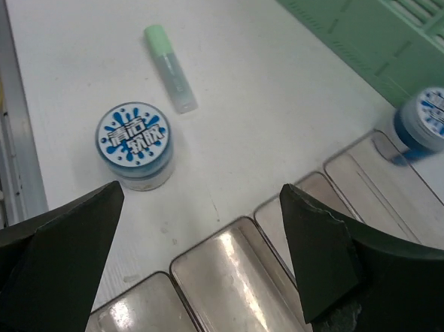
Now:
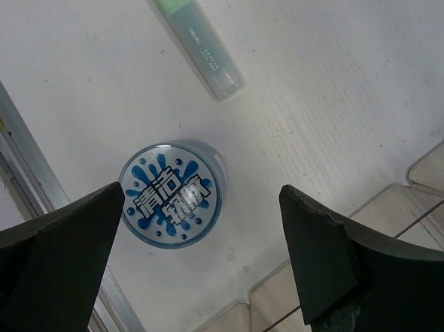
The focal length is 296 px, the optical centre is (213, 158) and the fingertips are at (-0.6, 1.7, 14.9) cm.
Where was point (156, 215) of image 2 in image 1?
[121, 145]
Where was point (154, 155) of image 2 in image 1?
[131, 108]
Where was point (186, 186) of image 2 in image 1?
[148, 130]
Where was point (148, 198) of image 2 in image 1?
[119, 134]
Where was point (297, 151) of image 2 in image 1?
[227, 156]
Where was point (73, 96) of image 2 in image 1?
[73, 92]
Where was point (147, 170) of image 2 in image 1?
[123, 116]
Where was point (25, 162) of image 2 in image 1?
[8, 138]
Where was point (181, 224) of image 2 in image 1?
[138, 154]
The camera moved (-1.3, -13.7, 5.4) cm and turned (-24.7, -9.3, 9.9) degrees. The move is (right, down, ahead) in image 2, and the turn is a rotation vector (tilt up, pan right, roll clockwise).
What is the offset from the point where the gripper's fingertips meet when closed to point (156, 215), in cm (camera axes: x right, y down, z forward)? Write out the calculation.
Same point in image 1: (121, 145)
Lens distortion: small
Without the rotation = (121, 145) rotated by (24.7, 9.3, -9.9) degrees = (153, 24)
Shift in y = 24 - 215 = -191 px
Pixels from centre = 24 - 158 = -134 px
Depth = (focal length × move down - pixels from centre × move ahead) / shift = (296 × (-13.7) - (-134) × 5.4) / (-191) = (-4055.2 - (-723.6)) / (-191) = -3331.6 / (-191) = 17.4 cm
Right of the camera = (x - centre x) × depth / focal length = (156 - 213) × 17.4 / 296 = -3.4 cm
Down from the camera = (y - centre y) × depth / focal length = (215 - 158) × 17.4 / 296 = 3.4 cm
Offset = (right, down, depth) - fingertips = (-3.4, 3.4, 17.4) - (-0.6, 1.7, 14.9) = (-2.8, 1.7, 2.5) cm
Is that point where the fingertips would close? no
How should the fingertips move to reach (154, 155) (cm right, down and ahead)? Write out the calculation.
Same point in image 1: (131, 108)
Lens distortion: small
Without the rotation = (131, 108) rotated by (24.7, 9.3, -9.9) degrees = (151, -24)
Shift in y = -24 - 155 = -179 px
Pixels from centre = -24 - 158 = -182 px
Depth = (focal length × move down - pixels from centre × move ahead) / shift = (296 × (-13.7) - (-182) × 5.4) / (-179) = (-4055.2 - (-982.8)) / (-179) = -3072.4 / (-179) = 17.2 cm
Right of the camera = (x - centre x) × depth / focal length = (154 - 213) × 17.2 / 296 = -3.4 cm
Down from the camera = (y - centre y) × depth / focal length = (155 - 158) × 17.2 / 296 = -0.2 cm
Offset = (right, down, depth) - fingertips = (-3.4, -0.2, 17.2) - (-0.6, 1.7, 14.9) = (-2.8, -1.9, 2.3) cm
Is that point where the fingertips would close? no
